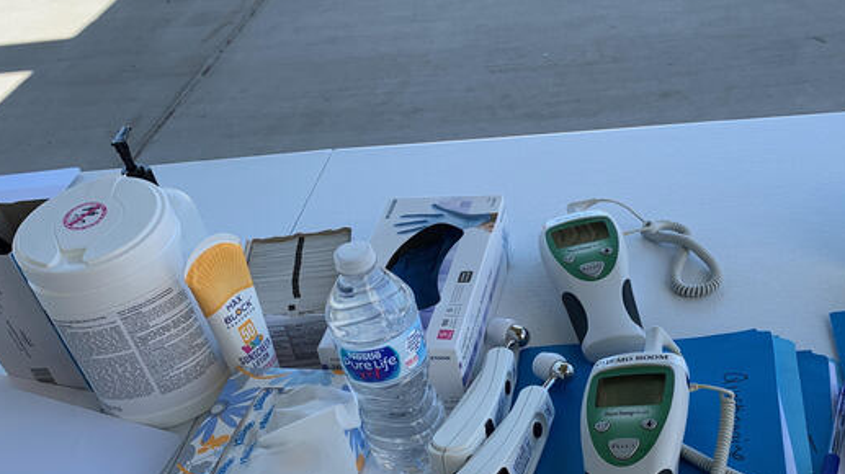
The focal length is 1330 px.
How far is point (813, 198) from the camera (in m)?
1.324
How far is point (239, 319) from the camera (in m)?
1.106
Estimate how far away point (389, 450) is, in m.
1.094
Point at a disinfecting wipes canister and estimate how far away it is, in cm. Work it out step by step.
Position in the image: (125, 296)
Edges: (76, 185), (180, 420)
Span in pixels = √((180 - 76)² + (420 - 185)²) = 257 px
Physical span ≈ 20.3 cm
Depth = focal length · physical span / span in pixels = 1330 · 20.3 / 257 = 105.1 cm
